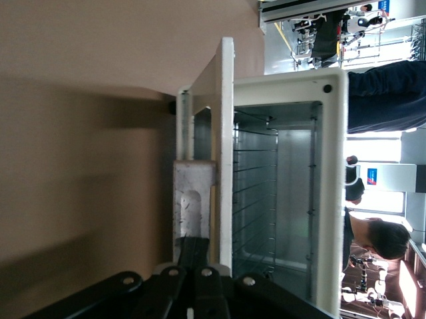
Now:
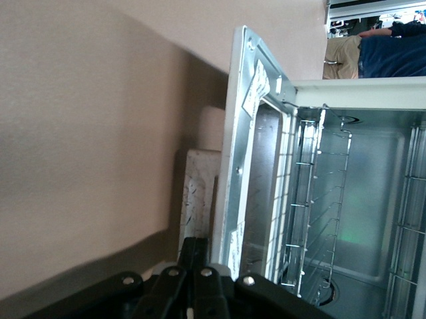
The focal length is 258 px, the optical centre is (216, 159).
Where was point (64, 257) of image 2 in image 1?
out of view
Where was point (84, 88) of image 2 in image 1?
out of view
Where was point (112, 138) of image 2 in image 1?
out of view
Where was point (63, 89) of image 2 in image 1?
out of view
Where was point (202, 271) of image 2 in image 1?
on the gripper
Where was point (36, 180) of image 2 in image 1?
out of view
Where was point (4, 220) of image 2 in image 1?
out of view
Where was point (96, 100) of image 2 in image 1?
out of view
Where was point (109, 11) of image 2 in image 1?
out of view
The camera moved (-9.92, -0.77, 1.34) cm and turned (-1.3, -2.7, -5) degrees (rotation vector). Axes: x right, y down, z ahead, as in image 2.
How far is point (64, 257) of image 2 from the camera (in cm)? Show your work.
Match in image 1: out of view, so can't triangulate
Depth by eye ~ 11.7 cm
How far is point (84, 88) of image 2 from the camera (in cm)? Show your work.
Match in image 1: out of view, so can't triangulate
Depth by eye ~ 11.7 cm
